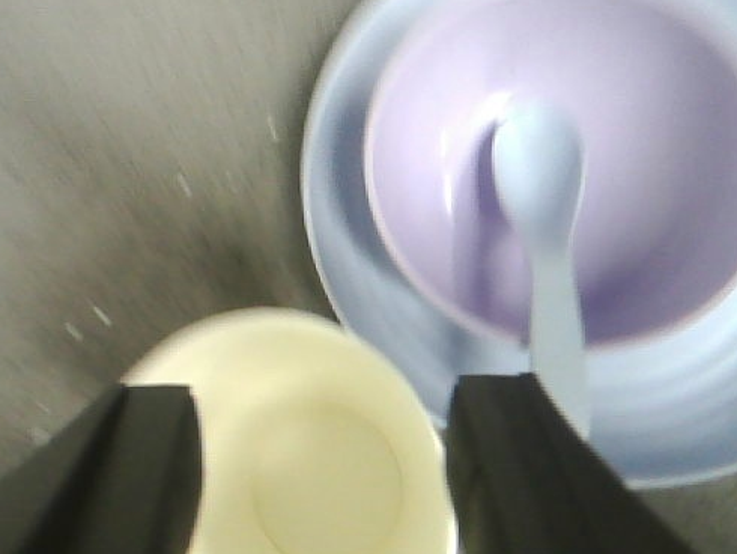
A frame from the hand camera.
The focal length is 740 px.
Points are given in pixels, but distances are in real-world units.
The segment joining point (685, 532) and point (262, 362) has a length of eighteen centimetres.
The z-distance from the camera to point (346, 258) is twenty-nine centimetres.
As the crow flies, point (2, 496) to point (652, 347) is twenty-seven centimetres.
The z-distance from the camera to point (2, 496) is eight centimetres.
